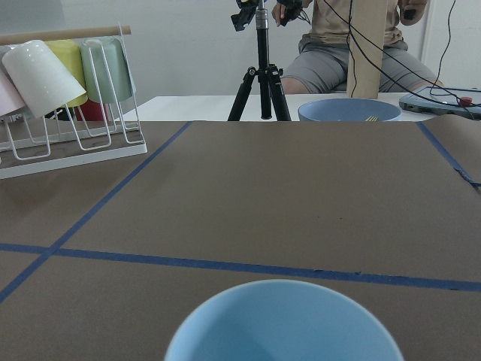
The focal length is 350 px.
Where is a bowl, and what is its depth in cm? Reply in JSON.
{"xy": [344, 109], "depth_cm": 77.4}
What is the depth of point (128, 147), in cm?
51.7
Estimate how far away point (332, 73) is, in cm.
142.5
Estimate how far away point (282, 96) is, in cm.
66.2
